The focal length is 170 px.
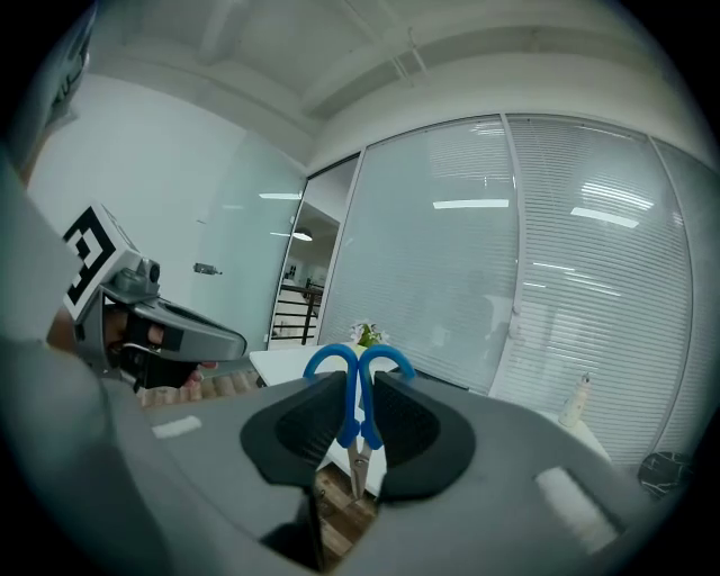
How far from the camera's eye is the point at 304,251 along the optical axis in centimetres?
307.2

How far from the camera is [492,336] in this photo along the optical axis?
0.605 metres

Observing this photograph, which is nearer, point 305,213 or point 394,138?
point 394,138

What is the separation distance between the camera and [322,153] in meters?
1.762

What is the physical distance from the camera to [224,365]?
1.410m

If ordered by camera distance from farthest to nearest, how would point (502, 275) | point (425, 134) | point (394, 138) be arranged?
1. point (394, 138)
2. point (425, 134)
3. point (502, 275)

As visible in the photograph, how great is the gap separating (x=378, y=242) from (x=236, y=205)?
4.481 feet

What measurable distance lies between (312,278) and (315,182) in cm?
166.5

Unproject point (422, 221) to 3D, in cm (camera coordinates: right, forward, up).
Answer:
(34.0, 88.5, 37.1)

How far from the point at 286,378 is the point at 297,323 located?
8.253ft

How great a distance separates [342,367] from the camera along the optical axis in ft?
2.127

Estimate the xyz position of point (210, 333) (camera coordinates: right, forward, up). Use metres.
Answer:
(-0.129, 0.116, -0.040)

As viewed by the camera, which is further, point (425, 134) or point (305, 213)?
point (305, 213)

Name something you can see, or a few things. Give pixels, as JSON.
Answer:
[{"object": "scissors", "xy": [327, 359]}]

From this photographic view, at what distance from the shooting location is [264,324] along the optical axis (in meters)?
1.772

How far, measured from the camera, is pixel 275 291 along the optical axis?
1.836 m

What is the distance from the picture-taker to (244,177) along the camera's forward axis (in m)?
1.261

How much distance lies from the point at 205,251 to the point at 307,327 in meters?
1.888
